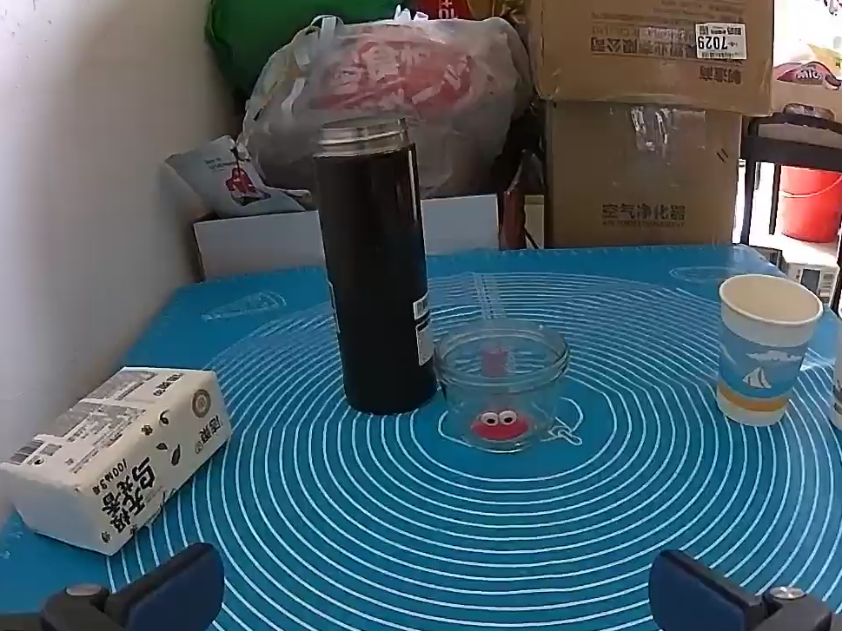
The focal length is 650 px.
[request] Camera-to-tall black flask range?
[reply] around 15.7 inches
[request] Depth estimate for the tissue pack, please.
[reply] around 12.5 inches
